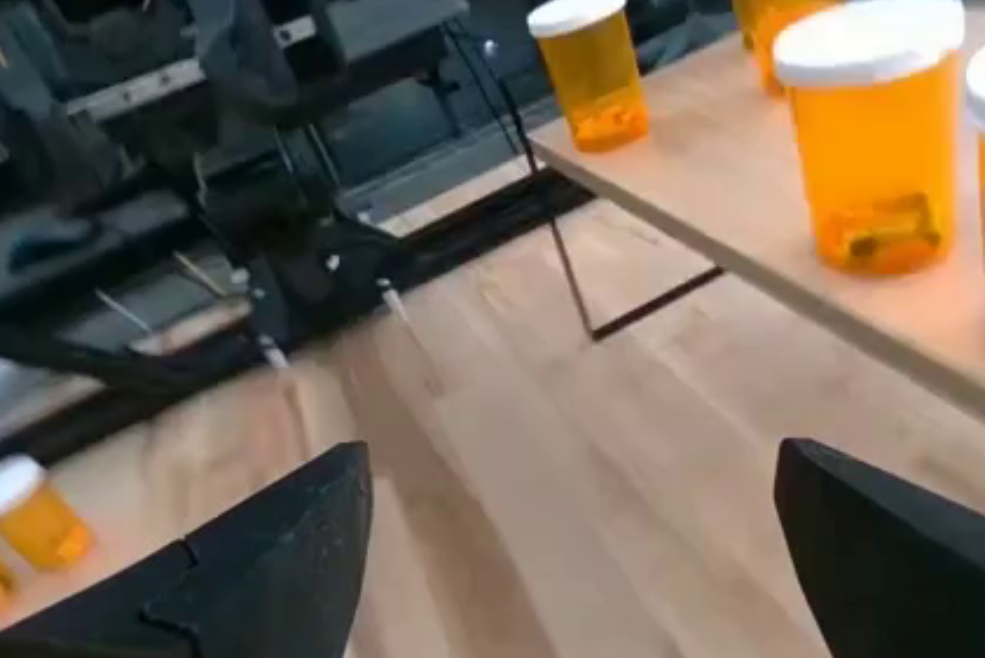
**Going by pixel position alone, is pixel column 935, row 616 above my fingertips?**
No

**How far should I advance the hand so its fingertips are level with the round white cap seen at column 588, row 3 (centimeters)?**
28.3 cm

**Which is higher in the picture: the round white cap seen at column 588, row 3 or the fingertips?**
The round white cap seen at column 588, row 3

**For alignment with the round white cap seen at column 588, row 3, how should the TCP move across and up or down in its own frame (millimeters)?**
Right 23 mm, up 78 mm

